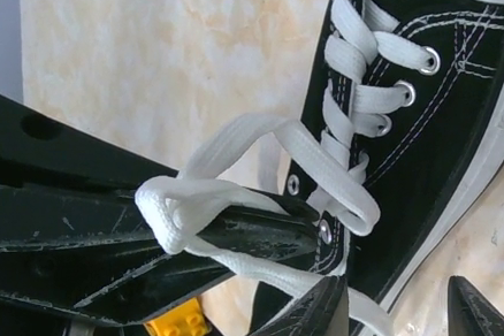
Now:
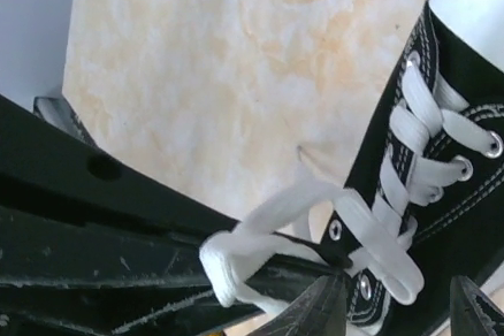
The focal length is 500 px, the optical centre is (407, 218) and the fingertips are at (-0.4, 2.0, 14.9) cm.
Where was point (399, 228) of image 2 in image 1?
[349, 161]
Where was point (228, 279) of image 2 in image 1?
[168, 222]
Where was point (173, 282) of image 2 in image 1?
[123, 241]
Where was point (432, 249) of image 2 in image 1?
[388, 183]
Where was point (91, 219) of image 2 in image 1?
[29, 180]
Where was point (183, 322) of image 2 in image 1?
[151, 294]
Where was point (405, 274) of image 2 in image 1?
[357, 203]
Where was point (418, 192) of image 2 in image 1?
[363, 123]
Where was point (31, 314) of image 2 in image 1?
out of view
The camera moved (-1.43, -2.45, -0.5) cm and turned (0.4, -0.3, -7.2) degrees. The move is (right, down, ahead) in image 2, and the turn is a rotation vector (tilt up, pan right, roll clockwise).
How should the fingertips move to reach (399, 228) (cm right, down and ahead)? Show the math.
In image 1: (349, 161)
Lens distortion: small
With the camera's turn undone = (349, 161) rotated by (-0.4, 0.3, 7.2) degrees = (359, 158)
Shift in y = 158 − 228 = -70 px
Pixels from centre = 158 − 218 = -60 px
Depth = (focal length × move down − pixels from centre × move ahead) / shift = (500 × (-2.45) − (-60) × (-0.5)) / (-70) = (-1225 − 30) / (-70) = -1255 / (-70) = 17.9 cm
Right of the camera = (x − centre x) × depth / focal length = (399 − 407) × 17.9 / 500 = -0.3 cm
Down from the camera = (y − centre y) × depth / focal length = (228 − 218) × 17.9 / 500 = 0.4 cm
Offset = (right, down, depth) − fingertips = (-0.3, 0.4, 17.9) − (-0.4, 2.0, 14.9) = (0.1, -1.6, 3.0) cm
Would the fingertips close on that exact spot? no
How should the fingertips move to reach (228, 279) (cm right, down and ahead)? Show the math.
In image 1: (168, 222)
Lens distortion: small
With the camera's turn undone = (168, 222) rotated by (-0.4, 0.3, 7.2) degrees = (172, 196)
Shift in y = 196 − 279 = -83 px
Pixels from centre = 196 − 218 = -22 px
Depth = (focal length × move down − pixels from centre × move ahead) / shift = (500 × (-2.45) − (-22) × (-0.5)) / (-83) = (-1225 − 11) / (-83) = -1236 / (-83) = 14.9 cm
Right of the camera = (x − centre x) × depth / focal length = (228 − 407) × 14.9 / 500 = -5.3 cm
Down from the camera = (y − centre y) × depth / focal length = (279 − 218) × 14.9 / 500 = 1.8 cm
Offset = (right, down, depth) − fingertips = (-5.3, 1.8, 14.9) − (-0.4, 2.0, 14.9) = (-4.9, -0.2, 0.0) cm
Would the fingertips close on that exact spot? maybe
